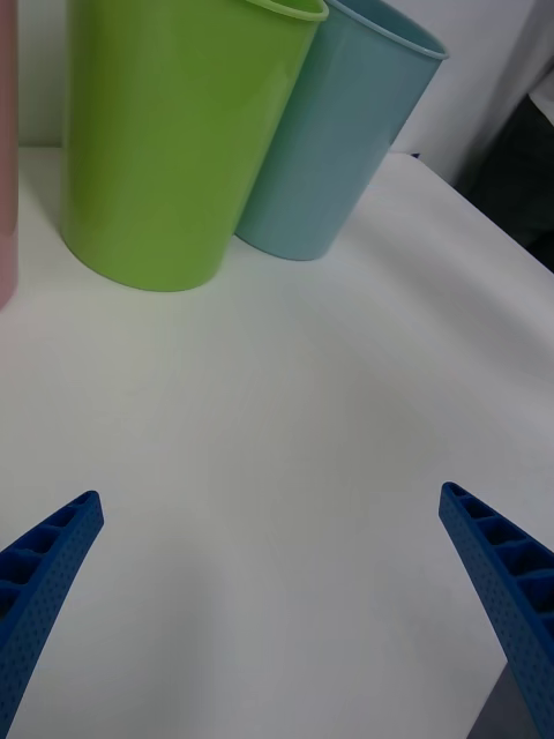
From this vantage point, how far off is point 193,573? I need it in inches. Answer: Roughly 10 in
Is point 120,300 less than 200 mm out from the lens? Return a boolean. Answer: False
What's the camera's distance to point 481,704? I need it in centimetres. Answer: Roughly 25 cm
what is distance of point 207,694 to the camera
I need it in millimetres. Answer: Roughly 210 mm
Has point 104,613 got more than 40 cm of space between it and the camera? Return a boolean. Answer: False
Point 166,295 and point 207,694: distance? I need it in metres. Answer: Roughly 0.27 m
